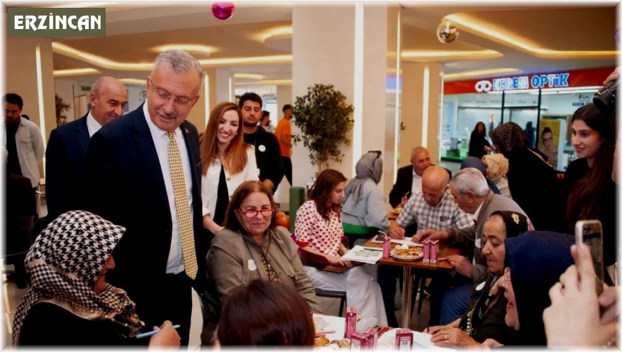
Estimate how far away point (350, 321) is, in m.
2.06
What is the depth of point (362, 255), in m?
3.45
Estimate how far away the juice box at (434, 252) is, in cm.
331.4
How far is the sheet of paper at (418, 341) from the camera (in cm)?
201.6
